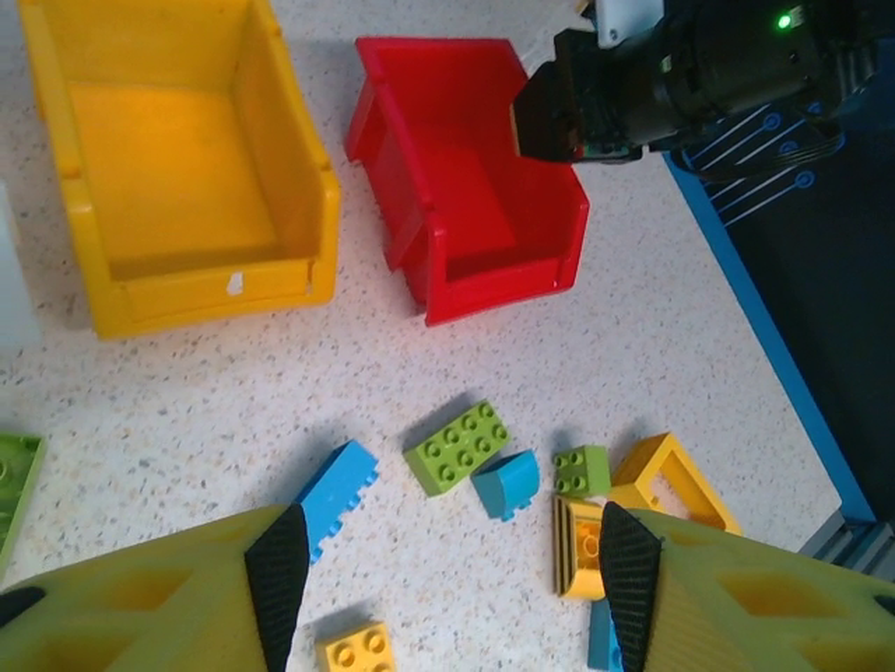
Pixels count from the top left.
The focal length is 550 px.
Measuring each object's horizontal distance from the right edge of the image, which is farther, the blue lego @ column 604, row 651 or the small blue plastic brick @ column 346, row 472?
the small blue plastic brick
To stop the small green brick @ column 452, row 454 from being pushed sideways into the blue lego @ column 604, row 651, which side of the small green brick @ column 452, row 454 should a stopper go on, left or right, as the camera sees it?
right
